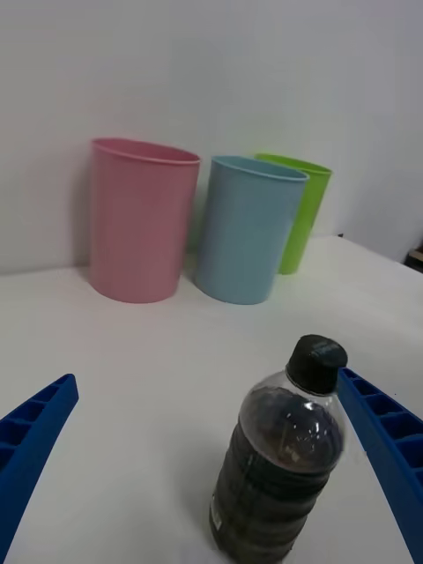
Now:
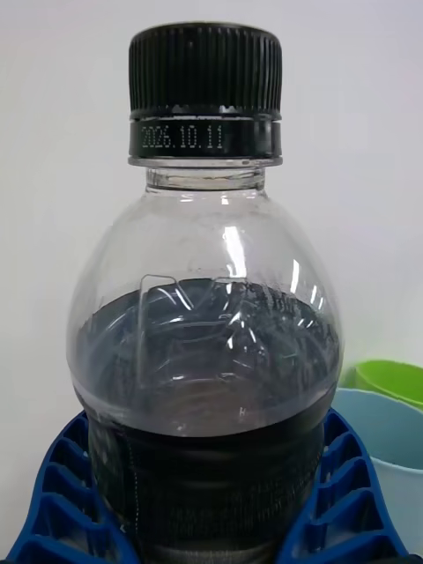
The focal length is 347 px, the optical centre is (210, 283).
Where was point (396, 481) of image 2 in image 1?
[260, 184]
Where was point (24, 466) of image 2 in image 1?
out of view
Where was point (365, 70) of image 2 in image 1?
out of view
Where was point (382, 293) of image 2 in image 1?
[280, 92]
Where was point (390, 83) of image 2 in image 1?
out of view
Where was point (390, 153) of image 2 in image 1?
out of view
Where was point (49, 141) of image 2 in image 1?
out of view
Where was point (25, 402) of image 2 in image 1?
out of view
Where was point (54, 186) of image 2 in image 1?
out of view
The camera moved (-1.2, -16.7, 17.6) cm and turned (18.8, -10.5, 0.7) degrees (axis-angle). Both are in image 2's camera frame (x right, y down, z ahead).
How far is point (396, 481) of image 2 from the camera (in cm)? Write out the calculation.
In image 1: (260, 184)
Lens distortion: small
Corrected for the turn = (260, 184) rotated by (-18.8, 10.5, -0.7) degrees = (324, 298)
Parallax in y = 298 - 481 = -183 px
Pixels from centre = 298 - 283 = 15 px
Depth = (focal length · move down - pixels from centre · move ahead) / parallax = (347 · (-16.7) - 15 · 17.6) / (-183) = (-5794.9 - 264) / (-183) = -6058.9 / (-183) = 33.1 cm
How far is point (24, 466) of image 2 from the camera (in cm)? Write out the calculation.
In image 1: out of view, so can't triangulate
Depth by eye ≈ 37.7 cm
